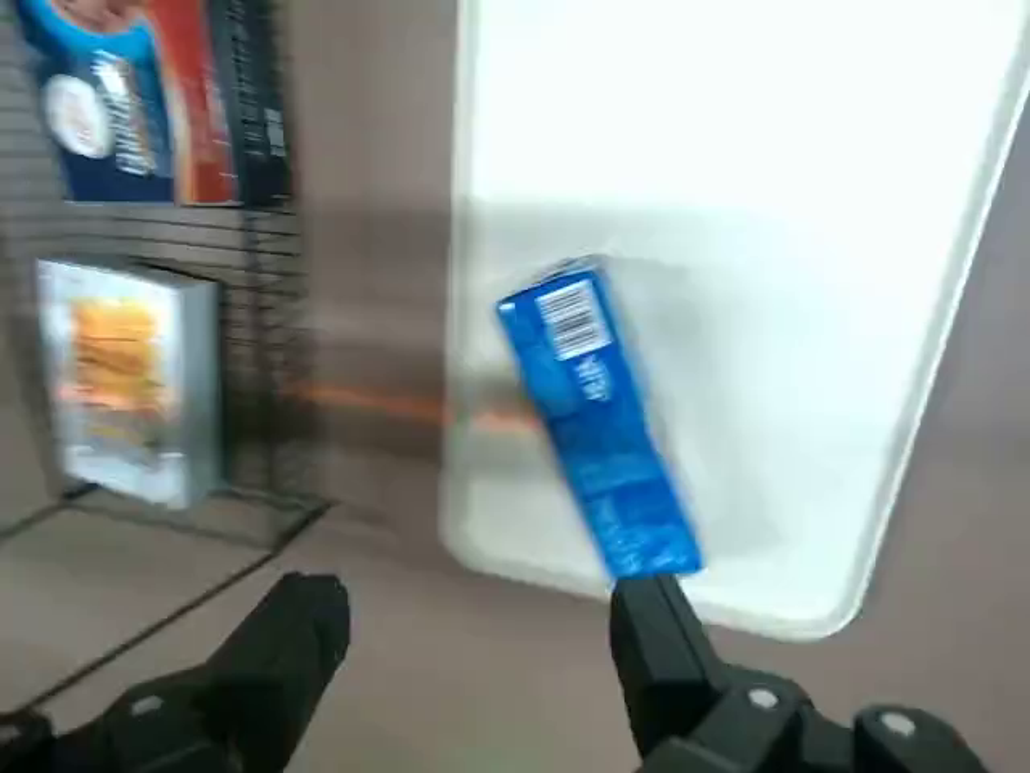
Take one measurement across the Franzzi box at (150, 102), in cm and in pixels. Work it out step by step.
Physical size ≈ 12.8 cm
Edges: (41, 102), (280, 102)
Size in pixels = 280 - 41 = 239 px
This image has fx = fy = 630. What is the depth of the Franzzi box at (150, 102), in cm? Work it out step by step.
Distance from the camera = focal length × physical size / size in pixels = 630 × 12.8 / 239 = 33.7 cm
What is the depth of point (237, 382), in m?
0.441
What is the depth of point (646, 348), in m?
0.362
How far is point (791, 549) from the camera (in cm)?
38.0
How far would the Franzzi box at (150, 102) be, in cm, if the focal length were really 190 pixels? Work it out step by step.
Distance from the camera = focal length × physical size / size in pixels = 190 × 12.8 / 239 = 10.2 cm
